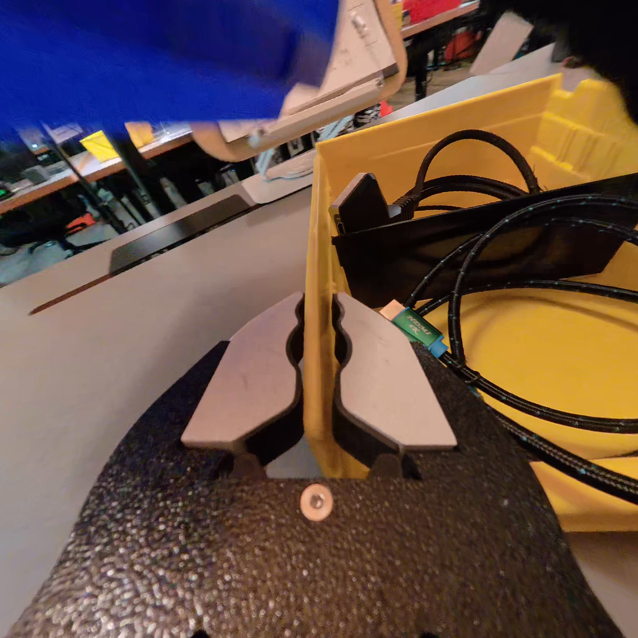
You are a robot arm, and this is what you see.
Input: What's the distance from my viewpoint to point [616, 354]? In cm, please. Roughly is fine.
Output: 16 cm
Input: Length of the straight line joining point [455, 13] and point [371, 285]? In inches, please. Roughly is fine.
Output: 92 in
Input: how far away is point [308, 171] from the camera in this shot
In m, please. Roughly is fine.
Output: 0.49 m
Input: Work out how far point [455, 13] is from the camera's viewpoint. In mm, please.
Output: 1560 mm
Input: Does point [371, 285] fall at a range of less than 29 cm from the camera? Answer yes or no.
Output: Yes
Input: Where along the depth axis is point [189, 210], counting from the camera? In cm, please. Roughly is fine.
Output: 53 cm
